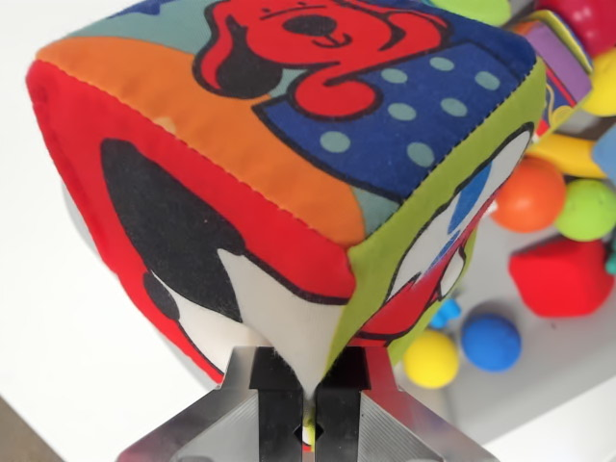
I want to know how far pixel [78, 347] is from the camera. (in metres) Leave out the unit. 0.589
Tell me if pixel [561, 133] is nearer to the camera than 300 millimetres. no
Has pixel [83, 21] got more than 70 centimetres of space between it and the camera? no
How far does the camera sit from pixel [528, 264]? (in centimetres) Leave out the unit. 51.6
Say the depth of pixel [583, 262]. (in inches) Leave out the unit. 19.3
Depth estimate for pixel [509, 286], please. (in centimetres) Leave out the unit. 54.8
